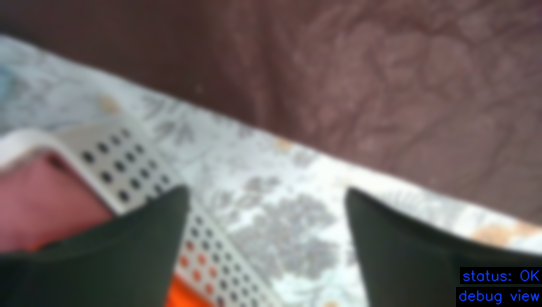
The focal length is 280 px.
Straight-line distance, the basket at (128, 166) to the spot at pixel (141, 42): 9.0 cm.
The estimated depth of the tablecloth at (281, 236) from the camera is 26.7 cm.
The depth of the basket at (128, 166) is 18.4 cm.
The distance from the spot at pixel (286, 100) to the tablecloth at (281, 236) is 13.2 cm.
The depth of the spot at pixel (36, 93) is 21.3 cm.
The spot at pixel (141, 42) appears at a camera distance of 20.0 cm.
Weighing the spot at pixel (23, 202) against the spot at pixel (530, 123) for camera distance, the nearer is the spot at pixel (23, 202).
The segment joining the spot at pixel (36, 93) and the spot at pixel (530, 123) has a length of 39.1 cm.
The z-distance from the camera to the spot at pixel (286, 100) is 21.6 cm.
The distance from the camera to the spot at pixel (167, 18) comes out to 19.4 cm.
